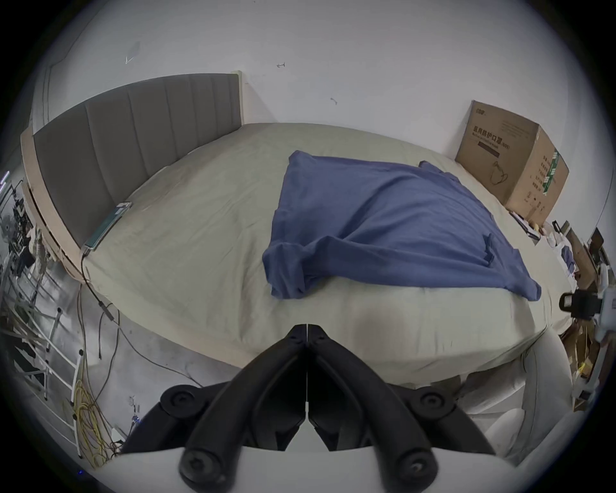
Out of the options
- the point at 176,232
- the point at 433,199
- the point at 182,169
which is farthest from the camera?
the point at 182,169

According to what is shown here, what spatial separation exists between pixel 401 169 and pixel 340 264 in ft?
1.461

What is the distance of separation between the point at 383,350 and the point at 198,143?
0.918 m

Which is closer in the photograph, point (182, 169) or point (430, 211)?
point (430, 211)

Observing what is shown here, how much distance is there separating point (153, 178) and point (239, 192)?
15.03 inches

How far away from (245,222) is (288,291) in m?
0.148

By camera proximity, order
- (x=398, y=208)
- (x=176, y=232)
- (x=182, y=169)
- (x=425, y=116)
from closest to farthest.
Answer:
(x=176, y=232)
(x=398, y=208)
(x=182, y=169)
(x=425, y=116)

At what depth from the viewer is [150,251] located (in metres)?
0.224

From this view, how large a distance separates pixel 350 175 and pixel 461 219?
29.8 centimetres

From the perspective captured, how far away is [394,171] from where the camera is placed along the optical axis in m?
0.458

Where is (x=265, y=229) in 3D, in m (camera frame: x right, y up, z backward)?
(-0.065, 0.027, -0.271)

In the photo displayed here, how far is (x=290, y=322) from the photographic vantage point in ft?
0.581

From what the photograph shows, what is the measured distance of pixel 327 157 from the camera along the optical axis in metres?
0.492

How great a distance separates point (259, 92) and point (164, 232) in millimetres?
1114

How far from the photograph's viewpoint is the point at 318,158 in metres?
0.479

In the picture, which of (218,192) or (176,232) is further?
(218,192)

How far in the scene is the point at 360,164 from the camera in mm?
473

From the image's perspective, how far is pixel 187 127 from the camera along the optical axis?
521mm

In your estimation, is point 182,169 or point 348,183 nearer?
point 348,183

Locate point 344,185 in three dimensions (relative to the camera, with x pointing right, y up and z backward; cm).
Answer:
(7.8, 13.4, -37.6)

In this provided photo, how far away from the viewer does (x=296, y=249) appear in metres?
0.191

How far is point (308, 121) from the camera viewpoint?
97.4 centimetres

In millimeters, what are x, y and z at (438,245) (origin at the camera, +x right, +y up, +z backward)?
(215, 4, -253)
